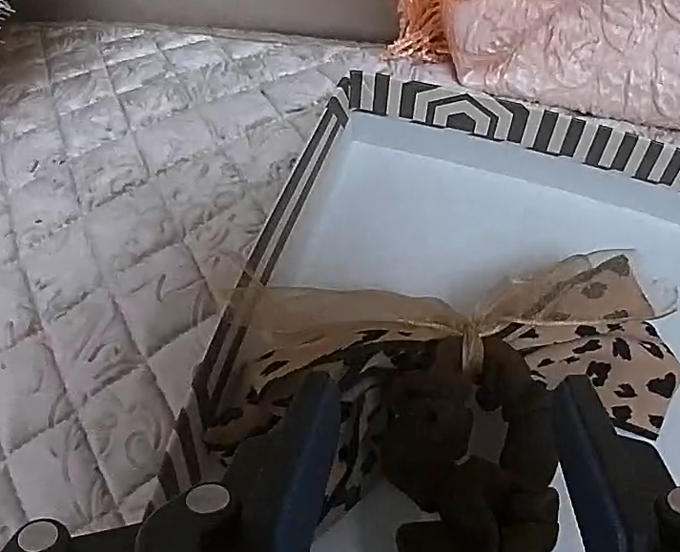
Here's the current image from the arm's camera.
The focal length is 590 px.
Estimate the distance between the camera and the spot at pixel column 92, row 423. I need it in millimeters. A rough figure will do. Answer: 176 mm.
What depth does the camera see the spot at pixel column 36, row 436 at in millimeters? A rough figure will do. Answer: 173 mm.
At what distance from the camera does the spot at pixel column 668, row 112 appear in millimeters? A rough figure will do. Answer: 237 mm.
